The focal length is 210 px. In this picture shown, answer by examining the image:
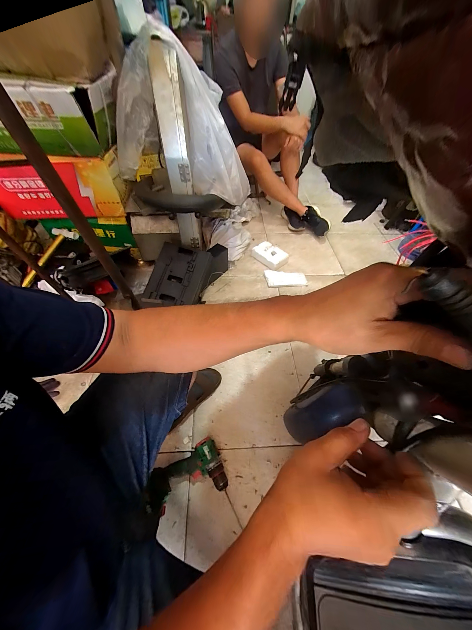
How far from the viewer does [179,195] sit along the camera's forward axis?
84.3 centimetres

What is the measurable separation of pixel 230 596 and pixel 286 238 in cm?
145.4

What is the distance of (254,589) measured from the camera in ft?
0.554

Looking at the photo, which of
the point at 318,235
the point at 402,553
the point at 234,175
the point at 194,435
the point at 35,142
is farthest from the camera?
the point at 318,235

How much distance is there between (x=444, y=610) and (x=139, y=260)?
136.2 cm

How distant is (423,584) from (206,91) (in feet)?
4.247

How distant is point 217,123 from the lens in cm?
79.0

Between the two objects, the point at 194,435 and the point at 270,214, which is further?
the point at 270,214

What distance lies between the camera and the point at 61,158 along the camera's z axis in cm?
83.6

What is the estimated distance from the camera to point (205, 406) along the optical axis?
30.45 inches

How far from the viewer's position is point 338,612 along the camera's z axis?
0.317 metres

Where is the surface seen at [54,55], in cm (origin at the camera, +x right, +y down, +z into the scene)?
(-55.1, -78.6, 64.7)

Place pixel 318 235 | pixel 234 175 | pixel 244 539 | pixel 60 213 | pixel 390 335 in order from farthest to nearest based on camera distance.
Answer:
pixel 318 235 > pixel 60 213 > pixel 234 175 > pixel 244 539 > pixel 390 335

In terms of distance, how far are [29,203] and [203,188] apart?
80.1cm

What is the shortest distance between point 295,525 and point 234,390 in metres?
0.642

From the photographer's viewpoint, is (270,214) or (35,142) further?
(270,214)

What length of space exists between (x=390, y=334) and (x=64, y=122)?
1114 millimetres

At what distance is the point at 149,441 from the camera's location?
0.366 m

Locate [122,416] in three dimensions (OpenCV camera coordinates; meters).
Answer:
(-0.189, 0.169, 0.356)

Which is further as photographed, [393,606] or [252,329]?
[393,606]

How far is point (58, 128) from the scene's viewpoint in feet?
2.438

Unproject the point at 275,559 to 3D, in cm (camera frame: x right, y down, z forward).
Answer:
(3.2, 20.1, 17.6)

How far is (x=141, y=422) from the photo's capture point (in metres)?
0.360
